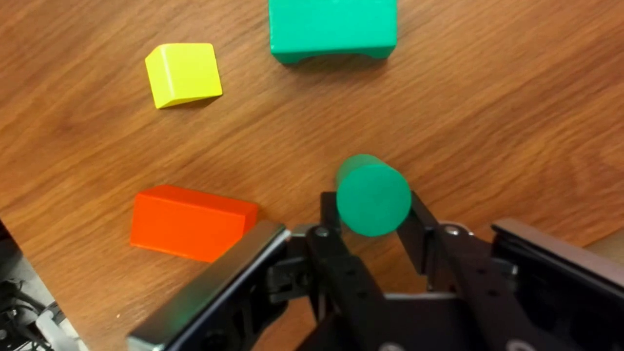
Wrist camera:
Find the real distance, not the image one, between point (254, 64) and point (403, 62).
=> 81 mm
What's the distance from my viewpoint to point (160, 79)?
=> 190 mm
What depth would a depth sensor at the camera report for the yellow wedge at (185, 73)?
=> 189 mm
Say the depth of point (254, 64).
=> 199 mm
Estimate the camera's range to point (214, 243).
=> 181 mm
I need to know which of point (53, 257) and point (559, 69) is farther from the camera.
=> point (53, 257)
